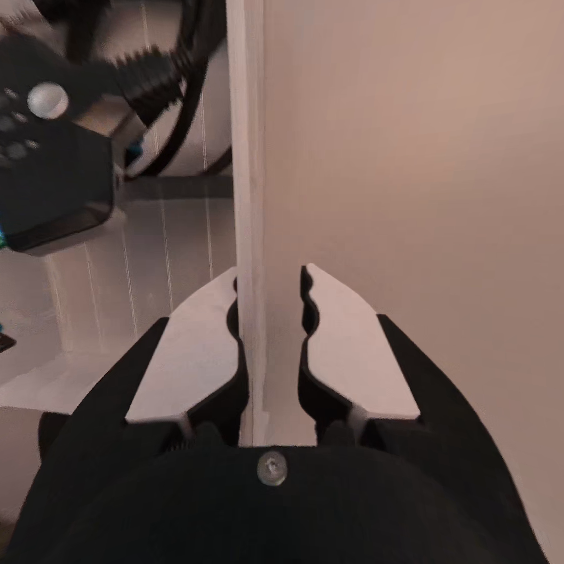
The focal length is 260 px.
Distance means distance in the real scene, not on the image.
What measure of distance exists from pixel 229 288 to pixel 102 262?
156mm

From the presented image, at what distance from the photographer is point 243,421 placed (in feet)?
0.39

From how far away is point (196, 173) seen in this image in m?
0.18

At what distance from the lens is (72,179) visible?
9.3 centimetres

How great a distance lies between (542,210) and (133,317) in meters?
0.29

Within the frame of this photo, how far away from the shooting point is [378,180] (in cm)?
17.1

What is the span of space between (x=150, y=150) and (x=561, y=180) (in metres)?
0.26

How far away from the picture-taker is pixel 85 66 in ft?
0.32

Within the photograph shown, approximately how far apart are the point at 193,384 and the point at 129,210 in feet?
0.57

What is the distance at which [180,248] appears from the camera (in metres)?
0.20

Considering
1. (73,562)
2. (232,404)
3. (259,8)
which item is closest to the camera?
(73,562)

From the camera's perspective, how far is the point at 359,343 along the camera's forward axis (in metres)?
0.08

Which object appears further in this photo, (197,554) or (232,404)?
(232,404)

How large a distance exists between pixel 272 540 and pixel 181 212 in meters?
0.19

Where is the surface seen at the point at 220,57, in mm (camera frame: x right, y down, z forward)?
(-39, -142, 167)

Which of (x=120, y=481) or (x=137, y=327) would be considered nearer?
(x=120, y=481)

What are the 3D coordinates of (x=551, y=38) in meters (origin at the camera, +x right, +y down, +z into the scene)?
(0.144, -0.130, 0.146)

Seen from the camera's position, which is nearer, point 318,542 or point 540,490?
point 318,542

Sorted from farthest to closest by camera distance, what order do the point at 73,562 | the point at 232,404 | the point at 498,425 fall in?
the point at 498,425 > the point at 232,404 > the point at 73,562

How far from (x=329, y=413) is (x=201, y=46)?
0.461ft

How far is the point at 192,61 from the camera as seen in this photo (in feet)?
0.35

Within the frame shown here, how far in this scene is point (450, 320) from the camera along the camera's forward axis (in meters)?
0.18

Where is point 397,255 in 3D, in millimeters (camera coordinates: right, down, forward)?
(77, -18, 179)
